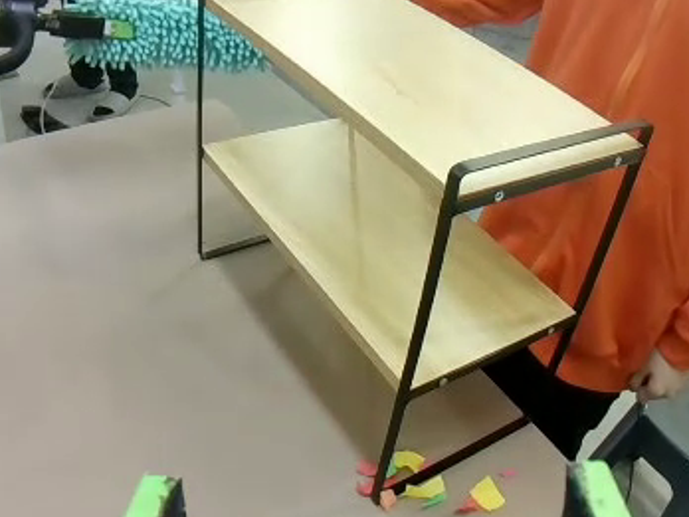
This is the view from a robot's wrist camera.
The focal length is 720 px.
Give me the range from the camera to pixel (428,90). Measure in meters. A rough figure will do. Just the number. 0.55
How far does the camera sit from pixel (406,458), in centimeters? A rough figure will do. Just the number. 68
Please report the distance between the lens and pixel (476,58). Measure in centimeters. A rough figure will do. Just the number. 62
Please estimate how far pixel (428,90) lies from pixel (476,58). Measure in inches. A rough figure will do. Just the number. 4
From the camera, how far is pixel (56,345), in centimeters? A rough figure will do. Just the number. 75
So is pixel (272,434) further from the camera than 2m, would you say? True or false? False.
